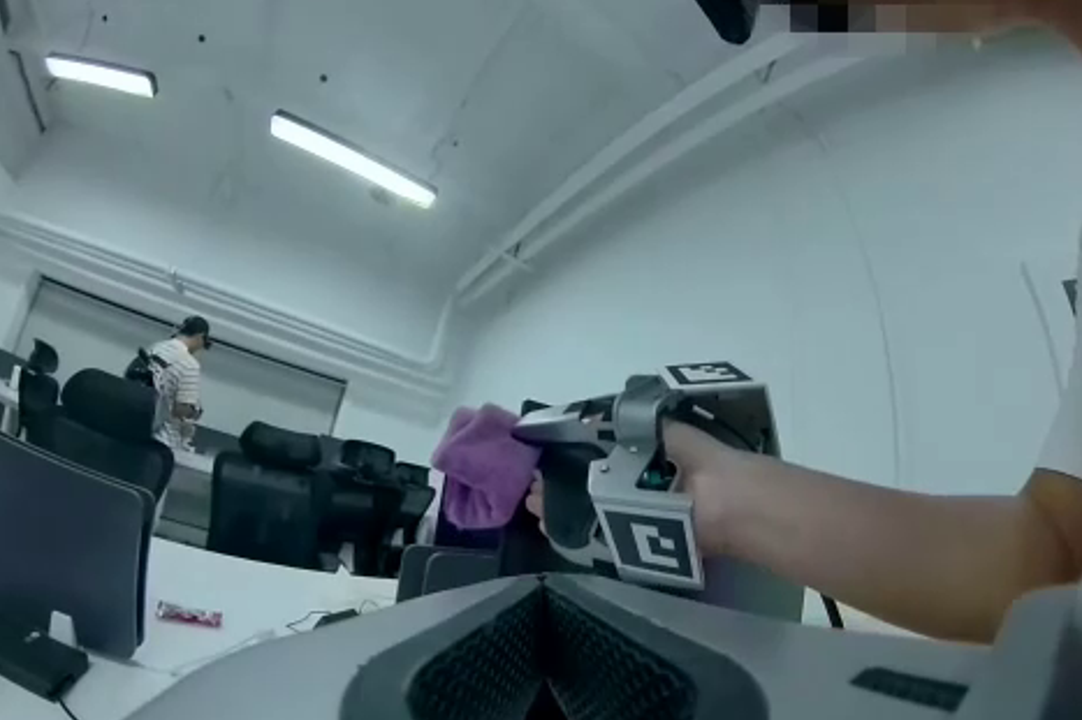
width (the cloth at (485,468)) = 7.8 centimetres
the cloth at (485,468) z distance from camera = 27.0 centimetres
